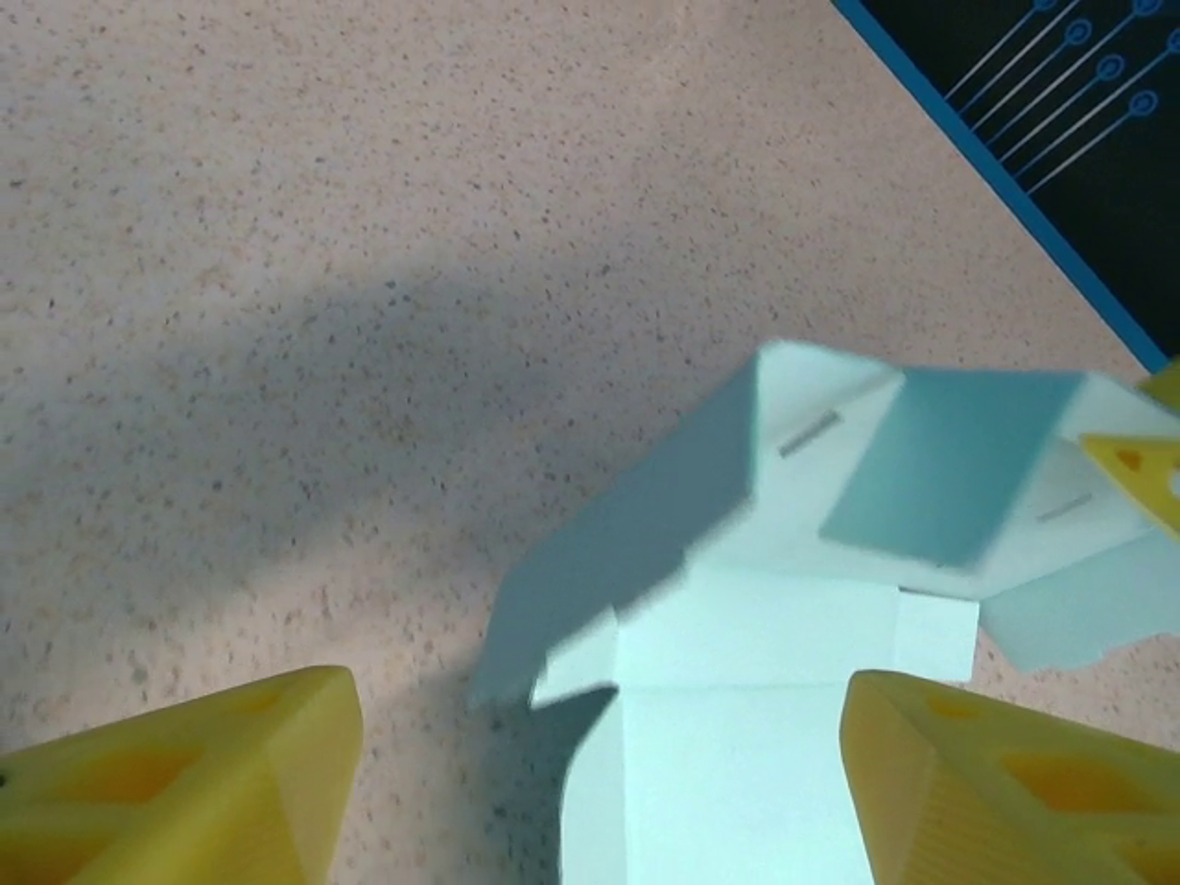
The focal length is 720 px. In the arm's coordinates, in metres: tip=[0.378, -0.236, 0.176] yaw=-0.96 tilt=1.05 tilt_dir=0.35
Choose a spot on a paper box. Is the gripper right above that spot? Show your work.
Paper box: at (793, 646)
Where the gripper would land: (385, 786)
Gap right in the picture ≈ 0.138 m
Gap up in the picture ≈ 0.052 m
Picture right, in the arm's axes = (cos(yaw), sin(yaw)) = (cos(-0.96), sin(-0.96)) = (0.574, -0.819)
Picture up, in the arm's axes = (-sin(yaw), cos(yaw)) = (0.819, 0.574)
Move = gap right × picture right + gap up × picture up = 0.138 × (0.574, -0.819) + 0.052 × (0.819, 0.574) = (0.122, -0.083) m
New position = tip + move = (0.378, -0.236) + (0.122, -0.083) = (0.500, -0.319) m
Length of the move = √(0.122² + (-0.083)²) = 0.148 m
Lined up (within 0.02 m)? 0.148 ≥ 0.02, so no
